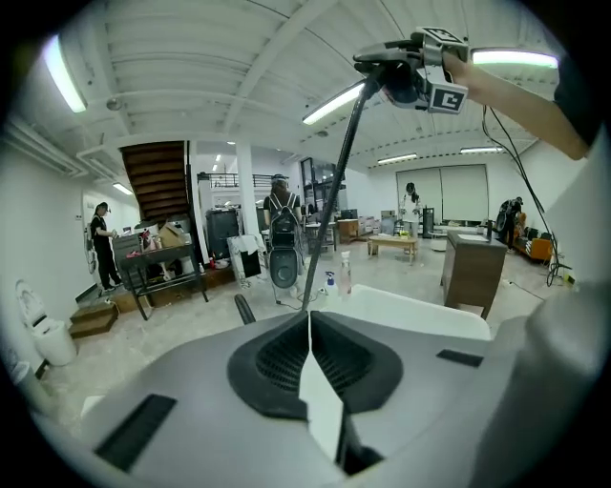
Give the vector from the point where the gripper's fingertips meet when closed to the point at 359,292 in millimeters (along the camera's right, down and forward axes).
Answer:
(299, 222, 651)

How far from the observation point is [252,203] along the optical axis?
8.077 feet

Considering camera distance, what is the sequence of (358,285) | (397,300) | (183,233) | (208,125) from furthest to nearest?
(183,233), (208,125), (358,285), (397,300)

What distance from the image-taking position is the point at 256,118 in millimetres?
1968

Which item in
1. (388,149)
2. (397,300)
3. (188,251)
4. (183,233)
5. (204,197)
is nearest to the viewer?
(397,300)

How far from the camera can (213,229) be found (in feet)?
7.530

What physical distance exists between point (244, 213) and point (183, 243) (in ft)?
3.661

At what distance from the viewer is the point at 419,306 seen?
0.560 m

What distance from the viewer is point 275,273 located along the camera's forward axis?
5.226 feet

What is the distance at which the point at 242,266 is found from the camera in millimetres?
2037

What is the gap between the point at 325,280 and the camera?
85.83 inches

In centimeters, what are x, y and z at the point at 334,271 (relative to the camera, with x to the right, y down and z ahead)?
(52.4, 49.0, 249.5)

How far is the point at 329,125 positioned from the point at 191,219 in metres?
3.504

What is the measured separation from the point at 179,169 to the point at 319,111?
2929 mm

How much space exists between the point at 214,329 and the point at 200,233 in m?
1.672

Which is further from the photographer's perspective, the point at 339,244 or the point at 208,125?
the point at 339,244

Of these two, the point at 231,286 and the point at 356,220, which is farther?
the point at 356,220

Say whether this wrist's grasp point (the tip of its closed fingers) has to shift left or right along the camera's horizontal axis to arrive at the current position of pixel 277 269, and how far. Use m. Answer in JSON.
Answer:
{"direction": "left", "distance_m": 0.320}

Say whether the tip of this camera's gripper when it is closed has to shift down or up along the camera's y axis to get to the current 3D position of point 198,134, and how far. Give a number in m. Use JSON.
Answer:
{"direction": "up", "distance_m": 1.873}

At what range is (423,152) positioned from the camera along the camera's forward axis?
327.1 centimetres

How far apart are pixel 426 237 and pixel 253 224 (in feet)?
17.673

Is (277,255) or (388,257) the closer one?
(277,255)

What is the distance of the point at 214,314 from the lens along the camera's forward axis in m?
1.468

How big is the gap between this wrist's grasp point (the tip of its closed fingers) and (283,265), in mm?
1513

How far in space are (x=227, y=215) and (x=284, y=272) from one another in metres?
1.676

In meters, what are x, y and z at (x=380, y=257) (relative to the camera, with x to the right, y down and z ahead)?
(1.643, 0.310, 2.919)

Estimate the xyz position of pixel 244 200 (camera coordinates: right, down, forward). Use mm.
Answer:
(-1056, -759, 2363)
